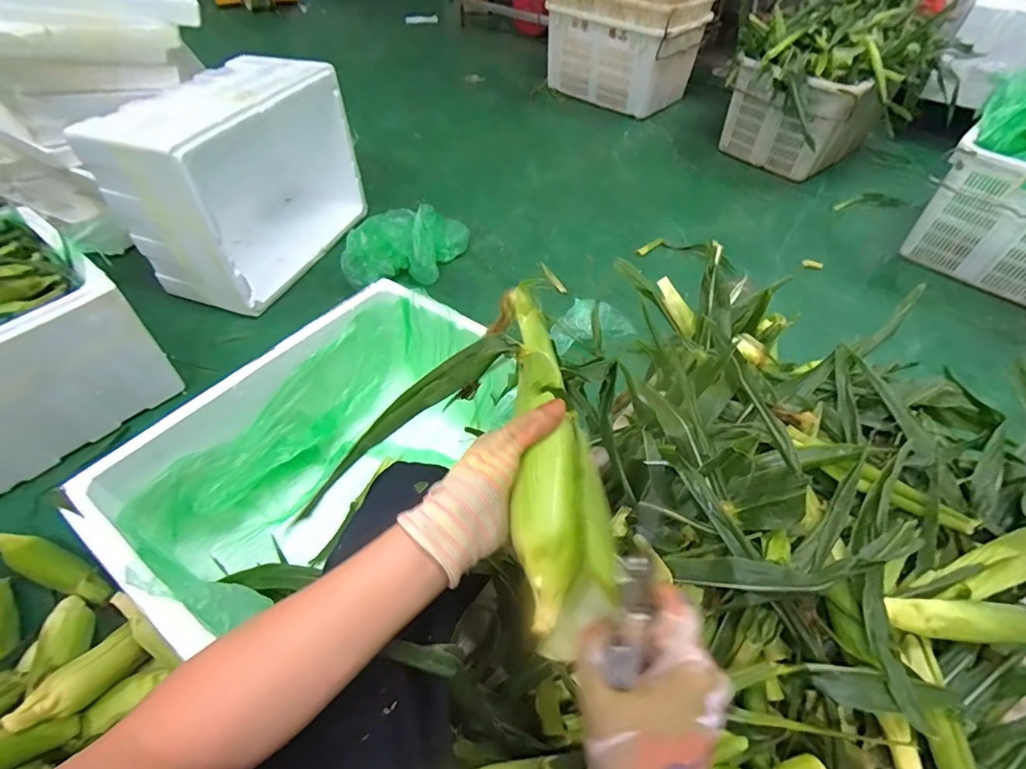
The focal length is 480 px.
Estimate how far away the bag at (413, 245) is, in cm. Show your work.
Edges: (344, 246), (469, 243)
Physical size ≈ 36.8 cm
Size in the image = √((469 - 344)² + (246 - 243)²) = 125 px
Depth = focal length × physical size / size in the image = 480 × 36.8 / 125 = 141.3 cm
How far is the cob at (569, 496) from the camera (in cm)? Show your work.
Edges: (509, 292), (576, 654)
Physical size ≈ 29.6 cm
Size in the image = √((576 - 509)² + (654 - 292)²) = 368 px
Depth = focal length × physical size / size in the image = 480 × 29.6 / 368 = 38.6 cm
